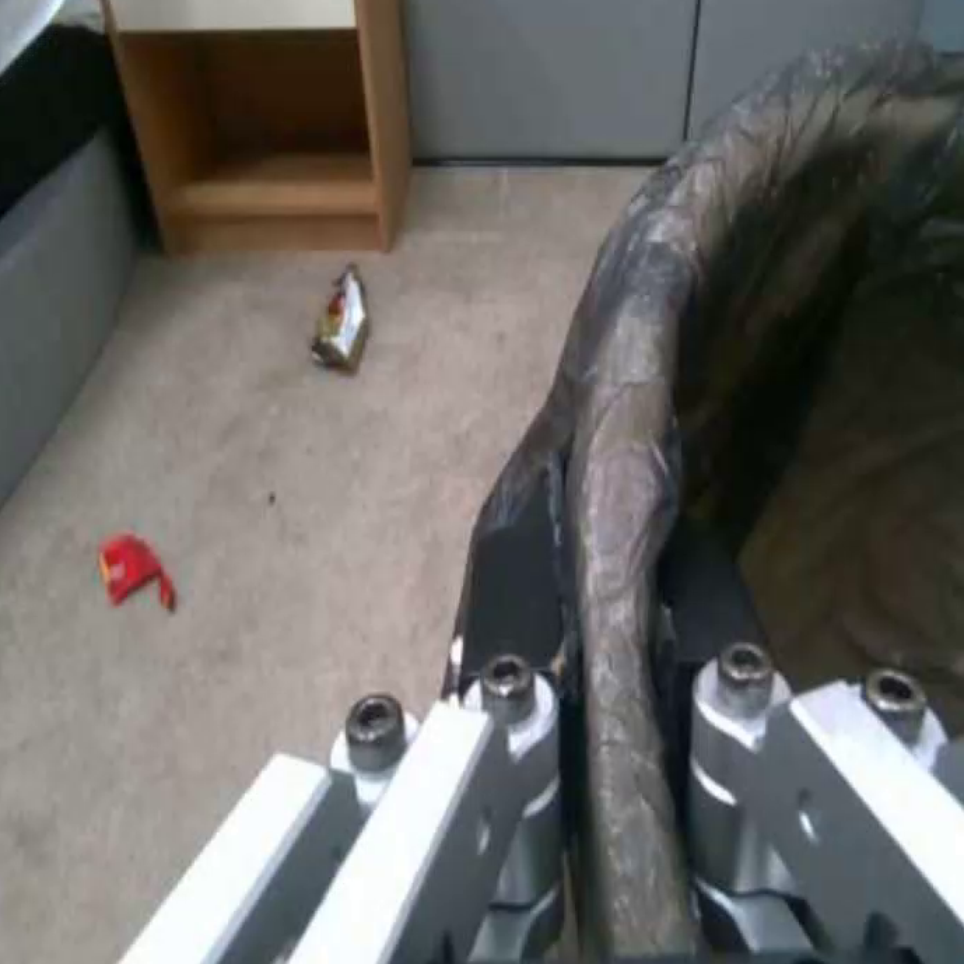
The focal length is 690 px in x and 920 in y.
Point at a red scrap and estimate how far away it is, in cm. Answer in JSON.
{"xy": [135, 570], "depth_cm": 74.6}
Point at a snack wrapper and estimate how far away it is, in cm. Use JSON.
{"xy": [342, 322], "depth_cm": 103.6}
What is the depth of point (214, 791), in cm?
60.1
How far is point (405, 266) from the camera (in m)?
1.211
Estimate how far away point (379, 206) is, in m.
1.210
